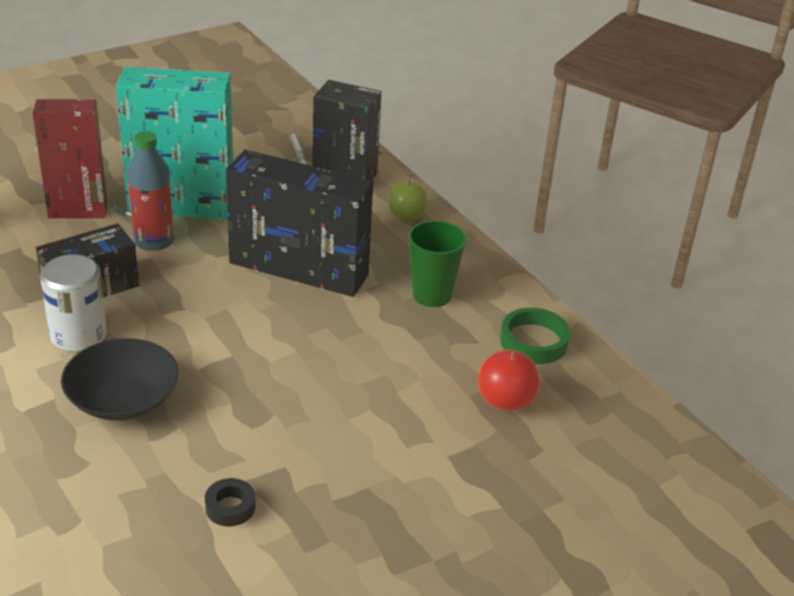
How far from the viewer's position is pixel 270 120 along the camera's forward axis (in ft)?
6.82

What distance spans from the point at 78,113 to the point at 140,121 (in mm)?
87

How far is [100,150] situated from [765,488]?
3.436ft

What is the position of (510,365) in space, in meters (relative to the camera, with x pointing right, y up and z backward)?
(0.142, -0.084, -1.491)

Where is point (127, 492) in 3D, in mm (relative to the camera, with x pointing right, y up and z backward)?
(-313, -225, -1384)

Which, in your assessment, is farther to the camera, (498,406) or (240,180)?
(240,180)

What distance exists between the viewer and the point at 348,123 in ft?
6.07

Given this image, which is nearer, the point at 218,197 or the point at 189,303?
the point at 189,303

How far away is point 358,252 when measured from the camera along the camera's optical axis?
166.3 centimetres

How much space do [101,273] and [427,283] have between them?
1.471ft

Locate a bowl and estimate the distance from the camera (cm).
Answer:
[119, 378], 153.0 cm

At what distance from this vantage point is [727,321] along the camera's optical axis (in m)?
2.80

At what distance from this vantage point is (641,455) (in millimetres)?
1479

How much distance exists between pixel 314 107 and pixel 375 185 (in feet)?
0.55

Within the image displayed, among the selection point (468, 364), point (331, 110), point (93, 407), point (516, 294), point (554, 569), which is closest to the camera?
point (554, 569)

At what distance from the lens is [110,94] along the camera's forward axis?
2.12 metres

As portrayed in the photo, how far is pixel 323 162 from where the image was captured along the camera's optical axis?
190.7cm

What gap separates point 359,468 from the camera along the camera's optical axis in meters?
1.44
